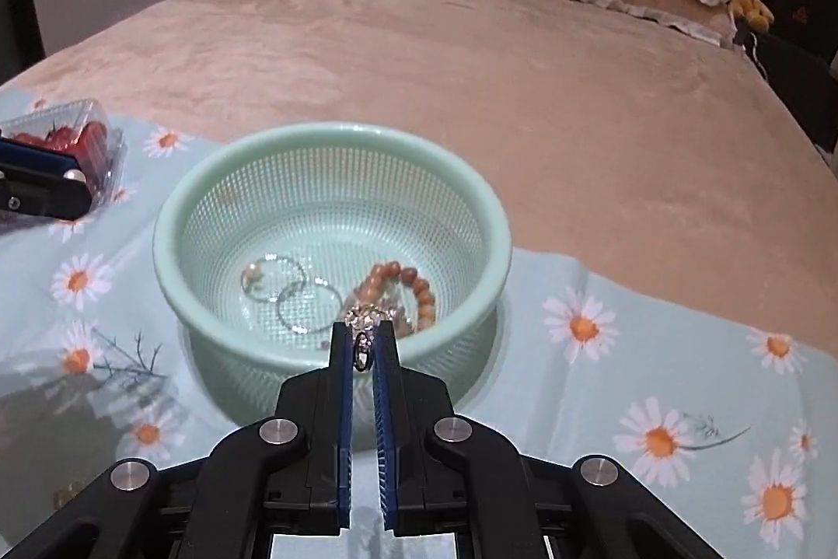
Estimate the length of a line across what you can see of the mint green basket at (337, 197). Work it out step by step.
Real span ~ 19.2 cm
Opposite edges: (160, 284), (511, 239)
Span in the image = sqrt((511 - 160)**2 + (284 - 239)**2) = 354 px
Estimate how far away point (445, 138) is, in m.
0.480
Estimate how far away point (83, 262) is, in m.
0.344
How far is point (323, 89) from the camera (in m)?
0.567
